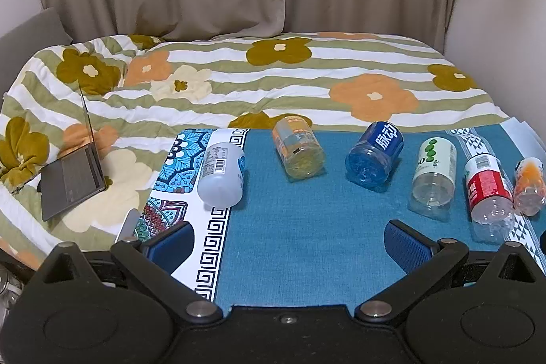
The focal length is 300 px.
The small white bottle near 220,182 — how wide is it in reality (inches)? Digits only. 2
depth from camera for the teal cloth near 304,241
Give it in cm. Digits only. 35
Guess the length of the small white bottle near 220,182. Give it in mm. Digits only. 88
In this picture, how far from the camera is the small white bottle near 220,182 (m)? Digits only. 0.36
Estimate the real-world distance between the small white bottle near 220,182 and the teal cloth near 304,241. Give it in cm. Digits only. 13
